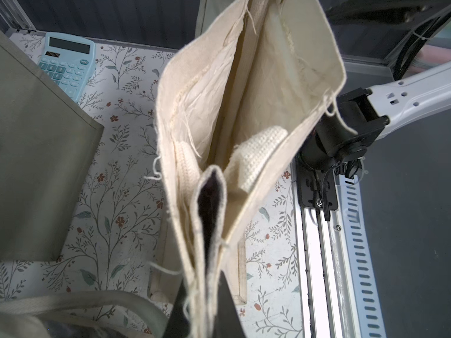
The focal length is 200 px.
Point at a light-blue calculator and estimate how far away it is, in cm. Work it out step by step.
Location: (68, 57)
Endpoints: (39, 60), (93, 73)
Apparent size = √((93 − 39)² + (73 − 60)²) = 56 px
Actual size ≈ 12.3 cm
Depth = focal length × actual size ÷ apparent size = 200 × 12.3 ÷ 56 = 43.9 cm
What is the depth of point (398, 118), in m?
0.265
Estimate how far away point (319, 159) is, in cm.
37.0
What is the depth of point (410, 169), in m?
0.424
